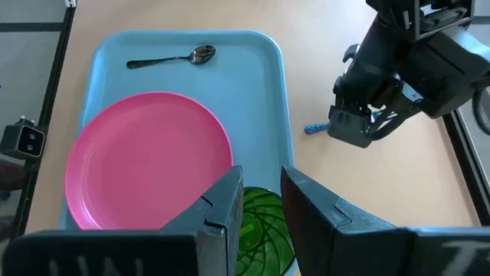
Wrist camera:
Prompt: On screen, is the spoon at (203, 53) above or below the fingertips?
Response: In the picture, the spoon at (203, 53) is above the fingertips.

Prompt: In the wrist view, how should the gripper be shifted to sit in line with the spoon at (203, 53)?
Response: Slide 88mm left and 40mm up.

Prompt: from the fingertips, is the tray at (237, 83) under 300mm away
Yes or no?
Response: no

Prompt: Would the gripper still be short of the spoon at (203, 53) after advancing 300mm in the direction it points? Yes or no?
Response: yes

